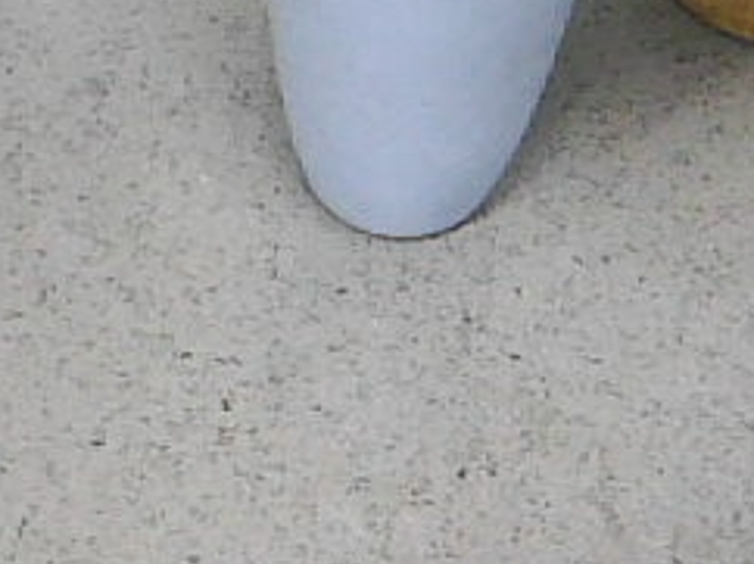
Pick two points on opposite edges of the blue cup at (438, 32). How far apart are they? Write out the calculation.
True size ≈ 6.8 cm
Edges: (272, 32), (562, 32)
Size in pixels = 562 - 272 = 290 px
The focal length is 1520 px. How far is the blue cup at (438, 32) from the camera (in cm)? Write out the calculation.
Distance from the camera = focal length · true size / size in pixels = 1520 · 6.8 / 290 = 35.6 cm
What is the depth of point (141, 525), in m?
0.37
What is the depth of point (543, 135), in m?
0.44
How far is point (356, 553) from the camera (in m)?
0.37
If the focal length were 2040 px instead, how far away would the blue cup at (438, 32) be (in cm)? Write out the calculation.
Distance from the camera = focal length · true size / size in pixels = 2040 · 6.8 / 290 = 47.8 cm
